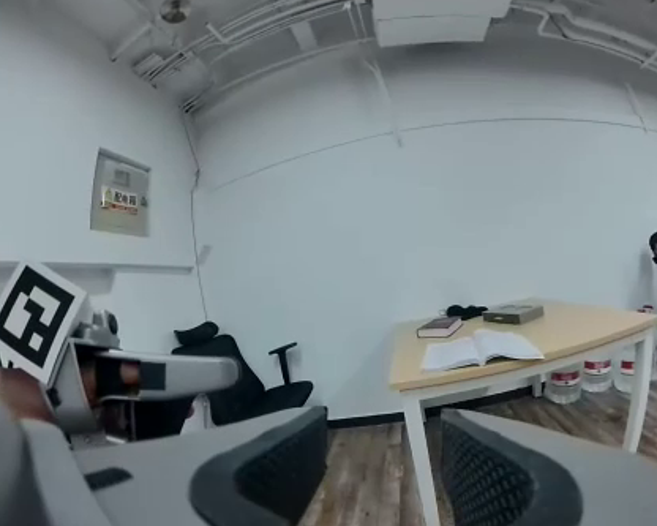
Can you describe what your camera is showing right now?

I see a room with pale walls, a wood-look floor and exposed pipes along the ceiling. A light wooden table with white legs holds some books and a small black item, with large water bottles on the floor behind it. A black office chair stands to the left, and gripper parts fill the bottom of the view.

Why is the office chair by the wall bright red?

The office chair is actually black, not red.

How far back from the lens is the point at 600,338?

About 39 cm.

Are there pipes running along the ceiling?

Yes, several pipes run along the ceiling.

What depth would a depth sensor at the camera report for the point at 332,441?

About 142 cm.

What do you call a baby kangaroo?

A joey

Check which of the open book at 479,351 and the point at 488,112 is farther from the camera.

The point at 488,112.

